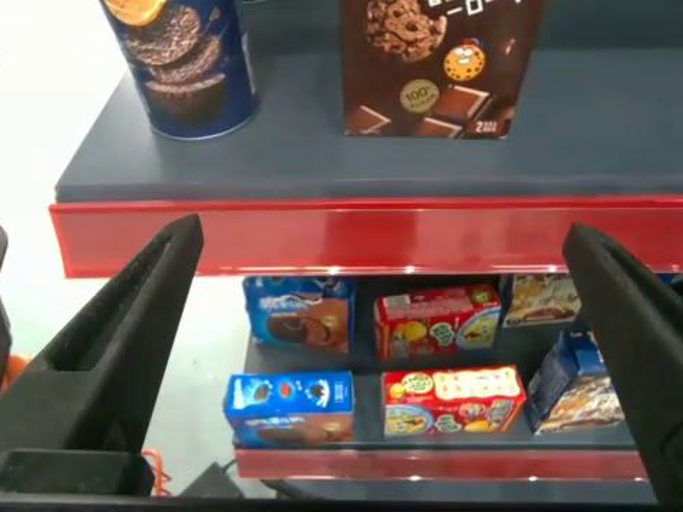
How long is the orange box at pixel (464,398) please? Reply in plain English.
14.1 centimetres or so.
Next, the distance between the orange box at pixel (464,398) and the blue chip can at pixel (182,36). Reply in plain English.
That's roughly 39.8 centimetres.
